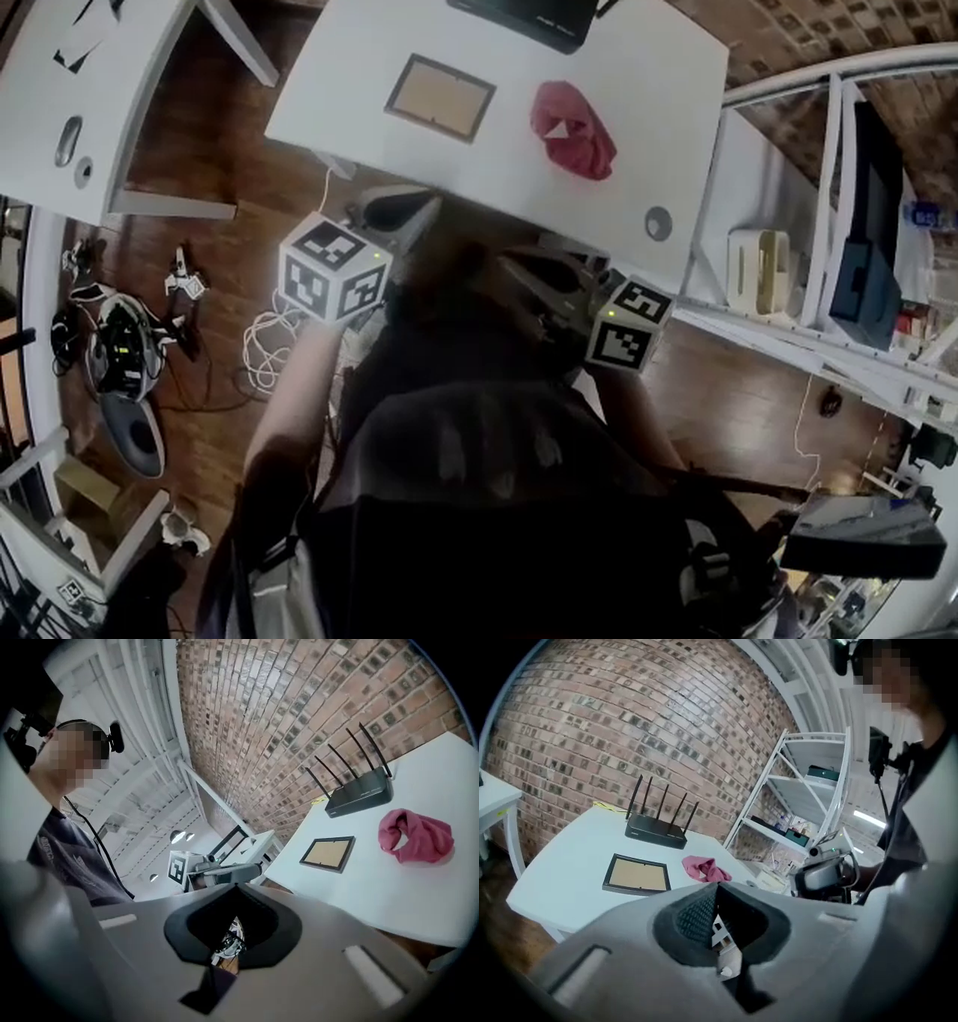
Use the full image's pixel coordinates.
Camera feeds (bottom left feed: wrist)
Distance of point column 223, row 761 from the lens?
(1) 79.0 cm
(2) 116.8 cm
(2) 116.8 cm

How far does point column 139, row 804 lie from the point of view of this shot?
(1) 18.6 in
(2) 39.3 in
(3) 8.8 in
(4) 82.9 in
(4) 82.9 in

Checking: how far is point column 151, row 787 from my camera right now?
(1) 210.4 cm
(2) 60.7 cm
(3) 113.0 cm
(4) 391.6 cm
(1) 210.4 cm

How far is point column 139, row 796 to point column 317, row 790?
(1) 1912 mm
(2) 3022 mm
(2) 3022 mm

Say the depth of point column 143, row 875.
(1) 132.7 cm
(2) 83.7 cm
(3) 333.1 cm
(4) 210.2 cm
(3) 333.1 cm

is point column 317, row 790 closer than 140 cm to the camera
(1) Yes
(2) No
(1) Yes

